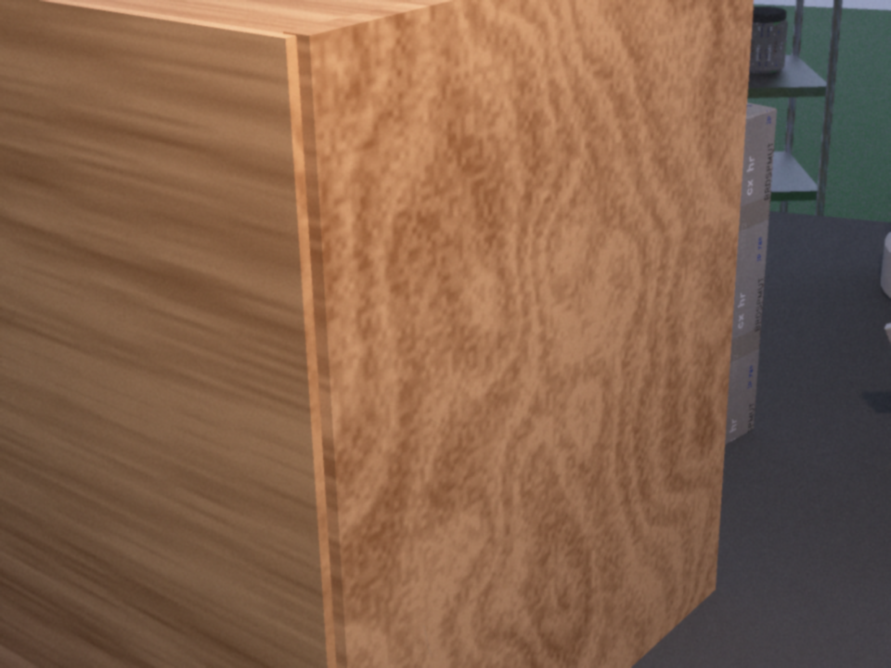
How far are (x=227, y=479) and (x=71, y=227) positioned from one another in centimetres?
8.5

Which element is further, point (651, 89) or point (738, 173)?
point (738, 173)

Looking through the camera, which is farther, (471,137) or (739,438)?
(739,438)

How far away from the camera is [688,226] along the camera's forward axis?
1.615ft

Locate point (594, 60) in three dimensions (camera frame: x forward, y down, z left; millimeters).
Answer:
(420, -82, -45)

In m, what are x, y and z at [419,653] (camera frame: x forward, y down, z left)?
(0.421, 0.096, 0.008)

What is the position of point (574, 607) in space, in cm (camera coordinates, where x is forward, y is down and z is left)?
(49.2, 9.6, -4.5)

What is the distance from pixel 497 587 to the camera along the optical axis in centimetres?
44.8

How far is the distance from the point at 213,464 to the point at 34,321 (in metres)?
0.081

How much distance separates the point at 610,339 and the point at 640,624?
0.132 m

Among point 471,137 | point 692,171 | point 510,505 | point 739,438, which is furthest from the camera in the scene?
point 739,438

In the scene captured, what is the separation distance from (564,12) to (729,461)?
34.2cm

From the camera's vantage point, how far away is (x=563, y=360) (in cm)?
44.7

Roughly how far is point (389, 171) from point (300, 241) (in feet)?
0.103

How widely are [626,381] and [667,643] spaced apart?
12.9 cm

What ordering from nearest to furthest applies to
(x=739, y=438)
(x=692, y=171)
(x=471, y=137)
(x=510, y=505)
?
(x=471, y=137), (x=510, y=505), (x=692, y=171), (x=739, y=438)

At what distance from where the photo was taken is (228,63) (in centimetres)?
33.8

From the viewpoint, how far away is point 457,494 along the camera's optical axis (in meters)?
0.417

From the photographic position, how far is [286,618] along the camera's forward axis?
0.398 m

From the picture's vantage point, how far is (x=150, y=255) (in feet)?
1.257

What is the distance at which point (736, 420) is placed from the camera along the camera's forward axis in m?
0.704

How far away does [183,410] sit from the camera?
15.63 inches
